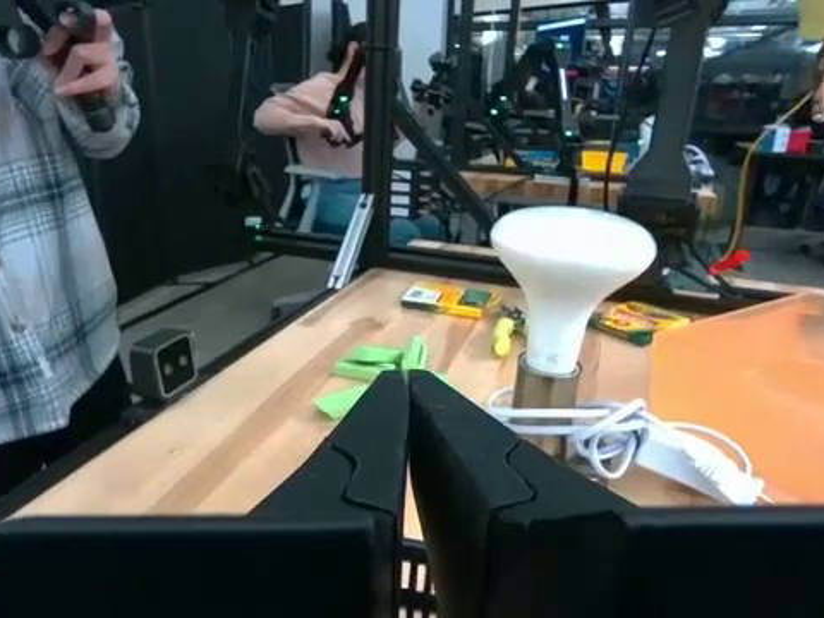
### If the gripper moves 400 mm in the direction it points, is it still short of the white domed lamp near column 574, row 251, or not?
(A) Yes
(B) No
(B) No

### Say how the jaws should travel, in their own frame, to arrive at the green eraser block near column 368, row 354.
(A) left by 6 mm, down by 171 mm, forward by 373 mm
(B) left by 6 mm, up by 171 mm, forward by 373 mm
(A) left by 6 mm, down by 171 mm, forward by 373 mm

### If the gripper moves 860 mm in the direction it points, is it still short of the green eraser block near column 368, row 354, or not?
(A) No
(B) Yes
(A) No

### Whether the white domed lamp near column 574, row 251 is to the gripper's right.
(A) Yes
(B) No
(A) Yes

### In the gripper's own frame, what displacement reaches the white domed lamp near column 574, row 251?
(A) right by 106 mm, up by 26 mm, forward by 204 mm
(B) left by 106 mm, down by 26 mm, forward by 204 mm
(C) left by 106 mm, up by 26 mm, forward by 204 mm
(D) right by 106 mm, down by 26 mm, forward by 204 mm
(D) right by 106 mm, down by 26 mm, forward by 204 mm

